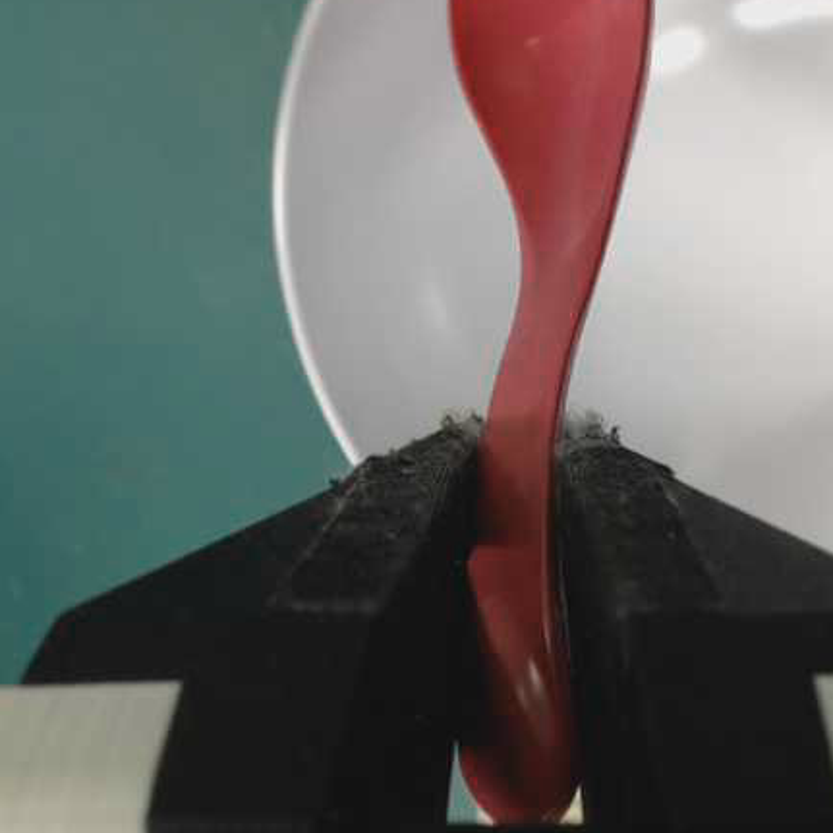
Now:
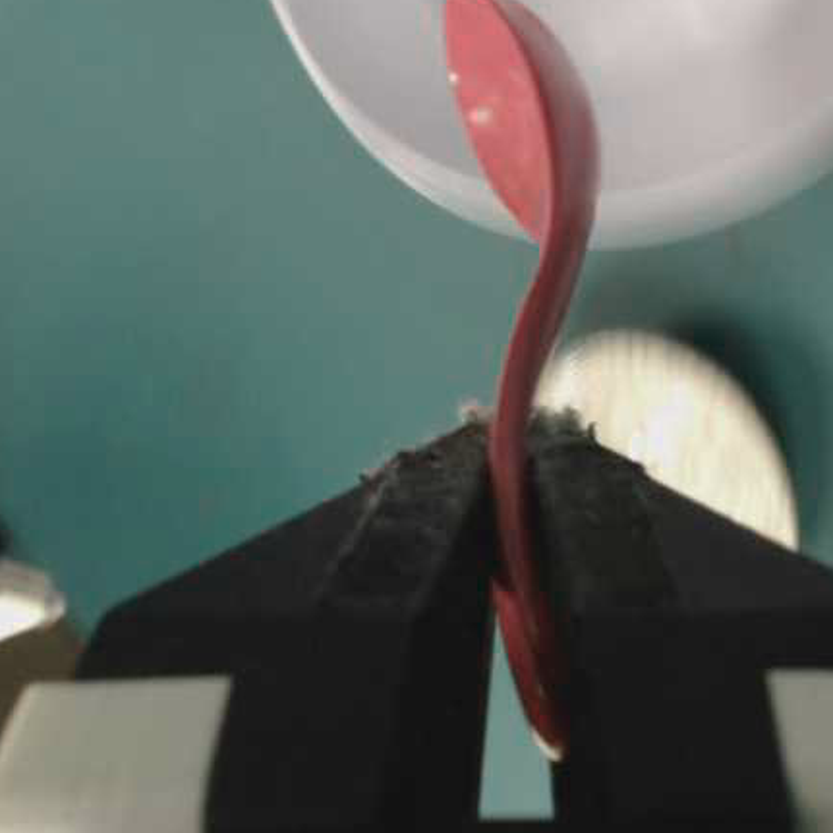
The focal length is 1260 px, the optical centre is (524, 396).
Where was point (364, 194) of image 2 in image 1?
[317, 426]
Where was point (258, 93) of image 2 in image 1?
[204, 289]
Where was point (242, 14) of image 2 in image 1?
[199, 201]
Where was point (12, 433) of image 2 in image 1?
out of view
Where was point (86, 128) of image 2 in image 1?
out of view
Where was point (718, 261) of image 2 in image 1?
hidden
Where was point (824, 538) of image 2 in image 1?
out of view
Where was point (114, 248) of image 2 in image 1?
out of view
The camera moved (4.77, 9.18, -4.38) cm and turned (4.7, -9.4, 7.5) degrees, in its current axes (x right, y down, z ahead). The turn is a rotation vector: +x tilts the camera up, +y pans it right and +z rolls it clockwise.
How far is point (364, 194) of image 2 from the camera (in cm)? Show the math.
Same point in image 1: (317, 426)
Lens distortion: small
Corrected for the turn = (317, 426) rotated by (-4.7, 9.4, -7.5) degrees = (537, 542)
Shift in y = 542 - 194 = 348 px
Pixels from centre = 542 - 396 = 146 px
Depth = (focal length * move down - pixels from centre * move ahead) / shift = (1260 * 9.18 - 146 * (-4.38)) / 348 = (11566.8 - (-639.48)) / 348 = 12206.28 / 348 = 35.1 cm
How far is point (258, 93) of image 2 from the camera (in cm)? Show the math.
Same point in image 1: (204, 289)
Lens distortion: small
Corrected for the turn = (204, 289) rotated by (-4.7, 9.4, -7.5) degrees = (413, 422)
Shift in y = 422 - 93 = 329 px
Pixels from centre = 422 - 396 = 26 px
Depth = (focal length * move down - pixels from centre * move ahead) / shift = (1260 * 9.18 - 26 * (-4.38)) / 329 = (11566.8 - (-113.88)) / 329 = 11680.68 / 329 = 35.5 cm
